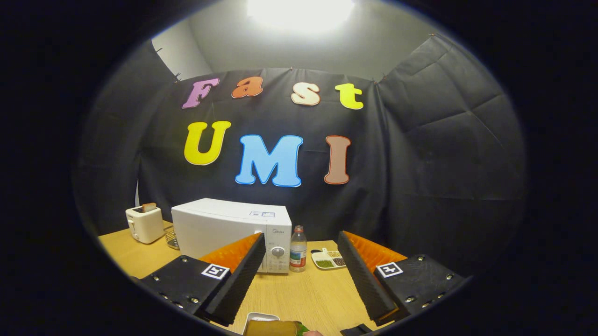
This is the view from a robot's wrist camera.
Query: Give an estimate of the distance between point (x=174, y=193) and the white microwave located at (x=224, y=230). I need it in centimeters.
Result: Roughly 65.5 centimeters
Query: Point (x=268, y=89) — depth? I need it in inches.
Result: Roughly 33.1 inches
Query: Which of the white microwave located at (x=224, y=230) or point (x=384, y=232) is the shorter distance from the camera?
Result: The white microwave located at (x=224, y=230)
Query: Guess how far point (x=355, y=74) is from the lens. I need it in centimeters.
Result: Roughly 92.0 centimeters
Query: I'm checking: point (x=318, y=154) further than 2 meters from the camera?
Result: No
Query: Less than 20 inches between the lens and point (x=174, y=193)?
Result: No
